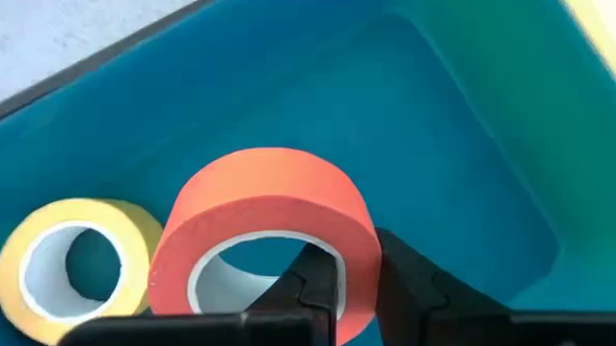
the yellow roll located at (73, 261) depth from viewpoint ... 16.6 cm
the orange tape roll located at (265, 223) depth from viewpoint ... 7.6 cm
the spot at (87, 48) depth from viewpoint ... 17.9 cm
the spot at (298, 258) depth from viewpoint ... 8.3 cm
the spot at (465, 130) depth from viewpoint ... 17.9 cm
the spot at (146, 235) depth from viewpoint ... 15.0 cm
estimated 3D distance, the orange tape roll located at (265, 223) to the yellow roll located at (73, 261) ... 14.1 cm
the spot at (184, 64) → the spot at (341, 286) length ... 11.0 cm
